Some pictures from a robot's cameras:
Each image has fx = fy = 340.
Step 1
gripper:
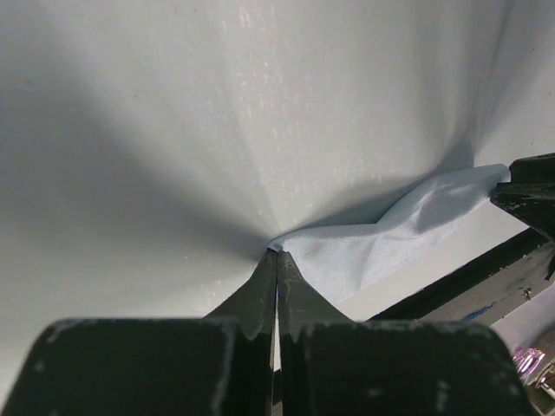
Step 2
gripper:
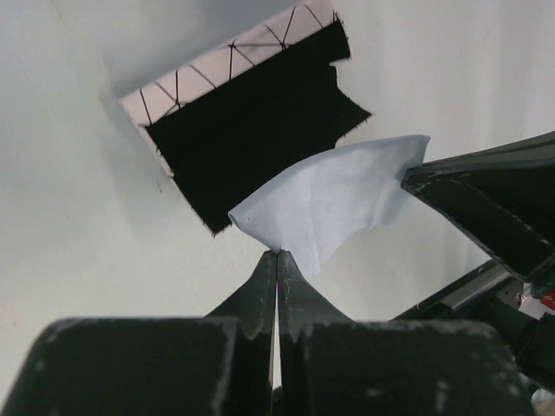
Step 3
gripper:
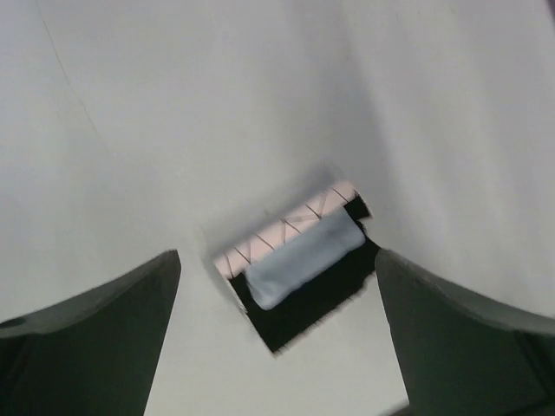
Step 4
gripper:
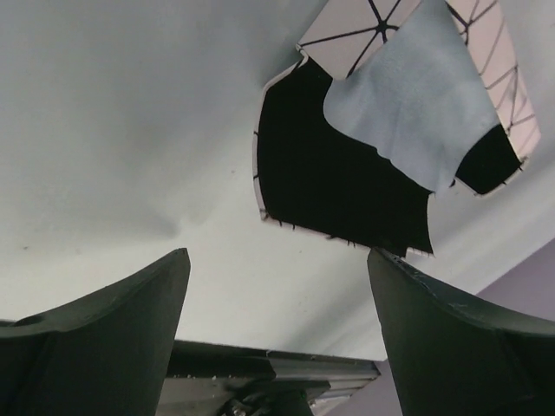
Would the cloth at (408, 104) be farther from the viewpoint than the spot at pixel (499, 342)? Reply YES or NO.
YES.
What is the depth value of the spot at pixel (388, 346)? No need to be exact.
Its depth is about 13 cm.
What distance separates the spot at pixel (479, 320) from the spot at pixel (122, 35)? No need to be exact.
~12 cm
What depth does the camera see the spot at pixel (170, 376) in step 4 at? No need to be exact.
The depth is 25 cm.
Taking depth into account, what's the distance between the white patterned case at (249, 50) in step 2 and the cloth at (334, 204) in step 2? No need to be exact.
About 12 cm, straight-line.
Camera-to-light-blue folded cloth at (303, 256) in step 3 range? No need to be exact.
About 36 cm from the camera.
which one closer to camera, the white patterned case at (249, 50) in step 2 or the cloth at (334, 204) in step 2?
I'd say the cloth.
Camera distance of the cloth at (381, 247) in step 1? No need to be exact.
About 18 cm.
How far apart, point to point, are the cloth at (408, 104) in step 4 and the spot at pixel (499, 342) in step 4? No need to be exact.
My estimate is 13 cm.
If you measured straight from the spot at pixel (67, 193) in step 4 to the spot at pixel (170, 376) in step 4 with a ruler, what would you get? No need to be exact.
18 cm or so.
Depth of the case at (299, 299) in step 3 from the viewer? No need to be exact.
About 35 cm.
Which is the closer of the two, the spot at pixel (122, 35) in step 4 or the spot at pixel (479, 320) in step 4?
The spot at pixel (479, 320) in step 4.
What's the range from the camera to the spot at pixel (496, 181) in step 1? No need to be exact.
Close to 18 cm.
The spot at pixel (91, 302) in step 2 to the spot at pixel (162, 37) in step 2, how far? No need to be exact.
Roughly 19 cm.
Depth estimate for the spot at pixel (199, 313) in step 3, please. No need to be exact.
Roughly 32 cm.
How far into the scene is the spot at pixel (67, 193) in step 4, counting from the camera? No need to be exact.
Roughly 12 cm from the viewpoint.
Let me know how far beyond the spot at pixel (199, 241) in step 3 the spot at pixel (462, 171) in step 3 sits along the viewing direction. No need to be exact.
Looks like 10 cm.
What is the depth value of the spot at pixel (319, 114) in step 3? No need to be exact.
About 38 cm.
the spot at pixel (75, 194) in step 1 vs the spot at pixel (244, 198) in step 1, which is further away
The spot at pixel (244, 198) in step 1, it's more distant.
